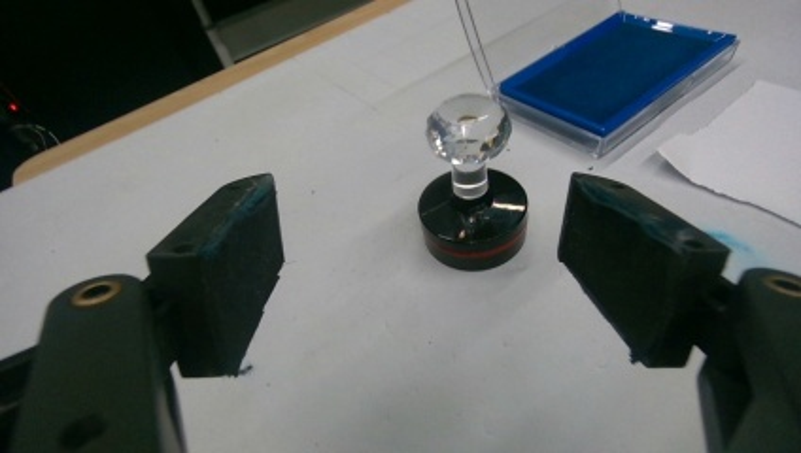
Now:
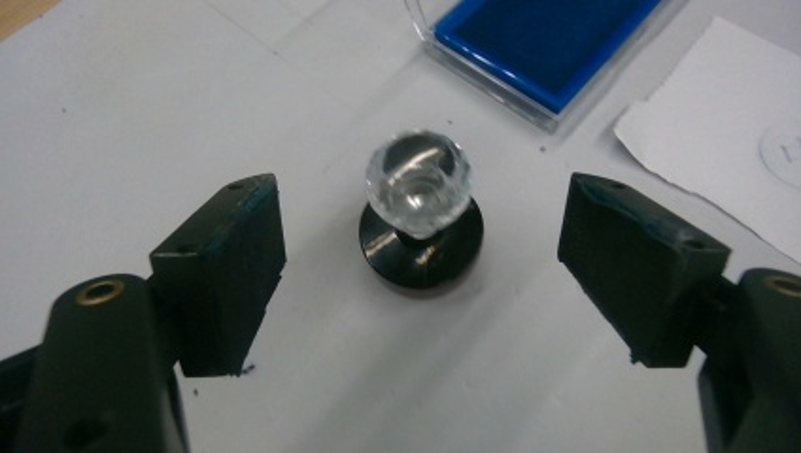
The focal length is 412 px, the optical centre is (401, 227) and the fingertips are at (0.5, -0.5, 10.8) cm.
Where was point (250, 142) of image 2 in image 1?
[341, 162]
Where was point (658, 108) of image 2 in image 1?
[704, 139]
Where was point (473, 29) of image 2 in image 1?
[532, 85]
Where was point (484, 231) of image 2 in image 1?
[527, 227]
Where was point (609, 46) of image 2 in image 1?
[651, 94]
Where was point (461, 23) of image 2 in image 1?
[523, 82]
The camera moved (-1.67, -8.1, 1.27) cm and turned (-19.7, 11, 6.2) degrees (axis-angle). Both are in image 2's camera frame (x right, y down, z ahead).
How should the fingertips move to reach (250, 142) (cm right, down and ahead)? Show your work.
Match in image 1: (341, 162)
Lens distortion: small
With the camera's turn undone = (341, 162) rotated by (19.7, -11, -6.2) degrees = (226, 7)
Parallax in y = 7 − 142 = -135 px
Pixels from centre = 7 − 227 = -220 px
Depth = (focal length × move down − pixels from centre × move ahead) / parallax = (412 × (-8.1) − (-220) × 1.27) / (-135) = (-3337.2 − (-279.4)) / (-135) = -3057.8 / (-135) = 22.7 cm
Right of the camera = (x − centre x) × depth / focal length = (250 − 401) × 22.7 / 412 = -8.3 cm
Down from the camera = (y − centre y) × depth / focal length = (142 − 227) × 22.7 / 412 = -4.7 cm
Offset = (right, down, depth) − fingertips = (-8.3, -4.7, 22.7) − (0.5, -0.5, 10.8) = (-8.8, -4.2, 11.9) cm
Between the fingers? no
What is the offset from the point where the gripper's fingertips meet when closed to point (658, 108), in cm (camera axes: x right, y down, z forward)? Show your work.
Match in image 1: (704, 139)
Lens distortion: small
With the camera's turn undone = (704, 139) rotated by (19.7, -11, -6.2) degrees = (611, -38)
Parallax in y = -38 − 108 = -146 px
Pixels from centre = -38 − 227 = -265 px
Depth = (focal length × move down − pixels from centre × move ahead) / parallax = (412 × (-8.1) − (-265) × 1.27) / (-146) = (-3337.2 − (-336.55)) / (-146) = -3000.65 / (-146) = 20.6 cm
Right of the camera ≈ 13.1 cm
Down from the camera ≈ -6.0 cm
Offset = (right, down, depth) − fingertips = (13.1, -6.0, 20.6) − (0.5, -0.5, 10.8) = (12.6, -5.5, 9.8) cm
Between the fingers? no
